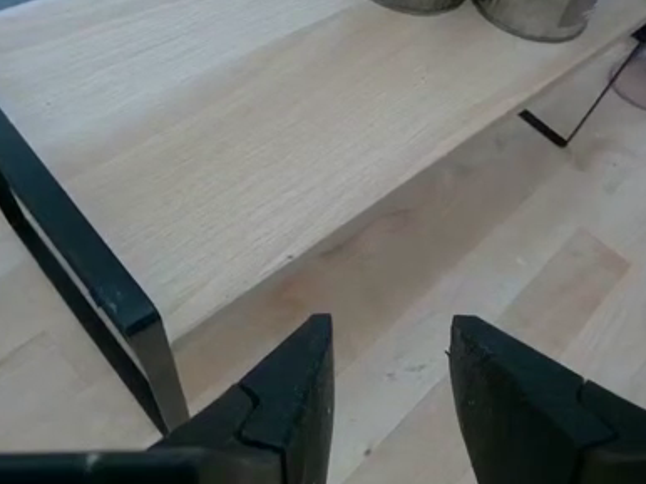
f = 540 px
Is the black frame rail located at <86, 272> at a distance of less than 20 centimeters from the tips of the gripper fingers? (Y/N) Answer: Y
